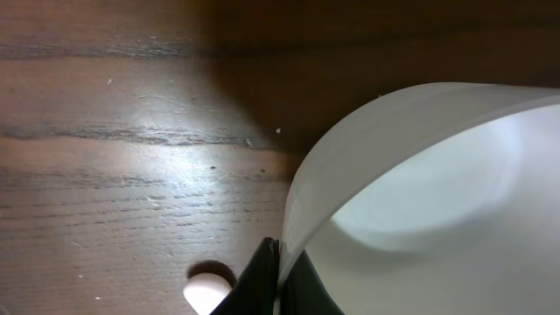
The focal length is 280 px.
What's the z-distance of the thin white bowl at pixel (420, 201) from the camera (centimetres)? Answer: It's about 12.5 centimetres away.
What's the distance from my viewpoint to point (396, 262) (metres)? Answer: 0.132 metres from the camera.
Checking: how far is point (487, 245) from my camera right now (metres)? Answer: Roughly 0.126 metres from the viewpoint.
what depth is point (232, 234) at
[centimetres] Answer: Approximately 12.7 centimetres.
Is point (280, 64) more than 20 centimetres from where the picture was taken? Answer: No
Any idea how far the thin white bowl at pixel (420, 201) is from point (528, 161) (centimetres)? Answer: My estimate is 4.3 centimetres.
